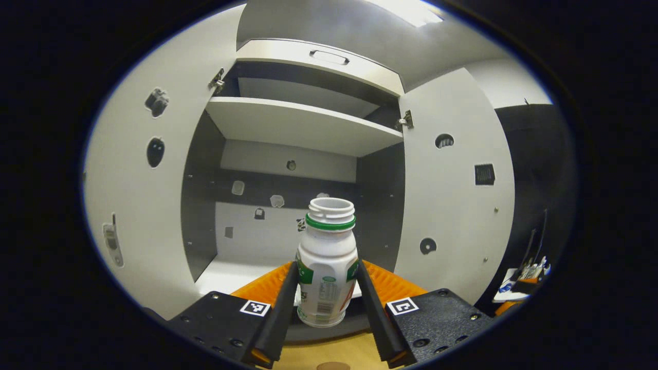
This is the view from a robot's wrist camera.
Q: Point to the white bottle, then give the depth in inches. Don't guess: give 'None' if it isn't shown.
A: x=327, y=256, 4 inches
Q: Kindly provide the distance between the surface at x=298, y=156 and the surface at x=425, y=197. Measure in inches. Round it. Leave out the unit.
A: 16
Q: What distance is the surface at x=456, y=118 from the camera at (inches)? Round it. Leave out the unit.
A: 9
